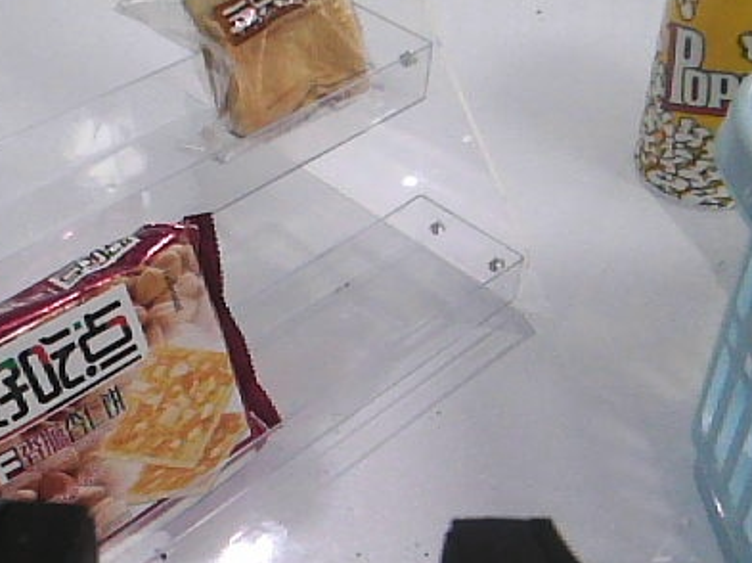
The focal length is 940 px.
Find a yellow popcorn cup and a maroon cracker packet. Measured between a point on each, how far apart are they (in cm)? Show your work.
Yellow popcorn cup: pixel (751, 0), depth ≈ 48.3 cm
Maroon cracker packet: pixel (106, 389), depth ≈ 37.9 cm
Offset across the image ≈ 36.7 cm
Depth offset = 48.3 - 37.9 = 10.4 cm
Total distance = sqrt(offset across the image^2 + depth offset^2) = sqrt(36.7^2 + 10.4^2) = 38.1 cm
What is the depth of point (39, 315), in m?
0.357
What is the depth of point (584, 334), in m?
0.513
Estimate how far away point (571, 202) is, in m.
0.592
